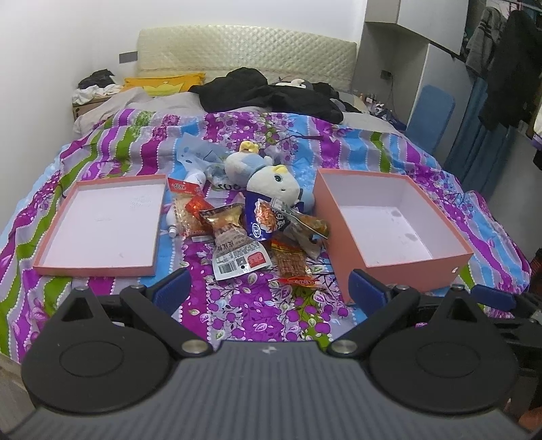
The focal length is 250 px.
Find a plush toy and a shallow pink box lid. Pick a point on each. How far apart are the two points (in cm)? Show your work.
Plush toy: at (253, 171), depth ≈ 64.4 cm
Shallow pink box lid: at (388, 229), depth ≈ 66.1 cm
Difference across the image ≈ 40.9 cm
Depth difference = 66.1 - 64.4 = 1.7 cm
Total distance = sqrt(difference across the image^2 + depth difference^2) = sqrt(40.9^2 + 1.7^2) = 40.9 cm
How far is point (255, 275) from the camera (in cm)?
47.5
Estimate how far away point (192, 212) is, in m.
0.563
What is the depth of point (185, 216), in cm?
55.0
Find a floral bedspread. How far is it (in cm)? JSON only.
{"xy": [249, 307], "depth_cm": 43.6}
